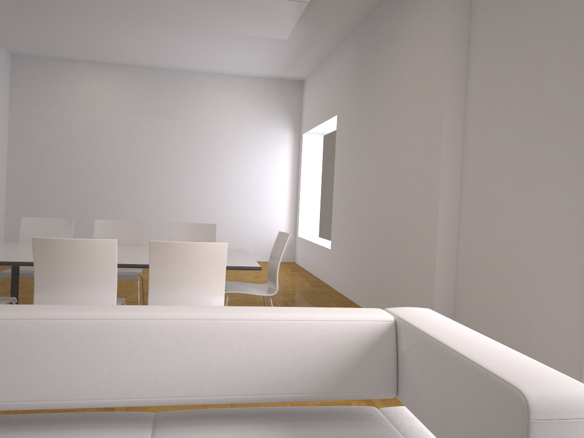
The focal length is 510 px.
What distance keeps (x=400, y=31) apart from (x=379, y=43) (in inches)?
23.7

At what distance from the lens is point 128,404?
56.7 inches

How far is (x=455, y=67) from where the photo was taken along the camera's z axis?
13.5 feet

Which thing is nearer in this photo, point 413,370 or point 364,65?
point 413,370

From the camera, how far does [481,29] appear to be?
3947 millimetres

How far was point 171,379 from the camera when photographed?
1462 millimetres

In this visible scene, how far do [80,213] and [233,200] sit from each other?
2.74 metres

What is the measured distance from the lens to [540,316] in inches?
124

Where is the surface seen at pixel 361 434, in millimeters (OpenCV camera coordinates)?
(209, 677, 1515)

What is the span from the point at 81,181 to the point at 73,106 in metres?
1.33

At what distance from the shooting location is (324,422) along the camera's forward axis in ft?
5.19

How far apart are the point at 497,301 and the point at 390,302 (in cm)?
154

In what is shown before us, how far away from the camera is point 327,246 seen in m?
7.69

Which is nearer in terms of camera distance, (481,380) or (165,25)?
(481,380)

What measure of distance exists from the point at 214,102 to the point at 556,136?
723cm

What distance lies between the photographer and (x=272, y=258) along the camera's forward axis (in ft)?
14.4

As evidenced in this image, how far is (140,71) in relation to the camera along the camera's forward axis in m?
9.17

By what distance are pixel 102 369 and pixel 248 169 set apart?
825cm

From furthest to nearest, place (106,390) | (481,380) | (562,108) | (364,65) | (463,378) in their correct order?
(364,65) > (562,108) > (106,390) > (463,378) > (481,380)

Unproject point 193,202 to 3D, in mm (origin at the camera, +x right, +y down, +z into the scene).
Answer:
(-1841, -116, 9407)

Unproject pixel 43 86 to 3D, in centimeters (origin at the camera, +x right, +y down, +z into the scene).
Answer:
(-437, -214, 887)

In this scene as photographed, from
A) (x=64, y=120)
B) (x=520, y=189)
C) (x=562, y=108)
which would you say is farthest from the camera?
(x=64, y=120)

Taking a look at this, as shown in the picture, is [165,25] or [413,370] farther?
[165,25]
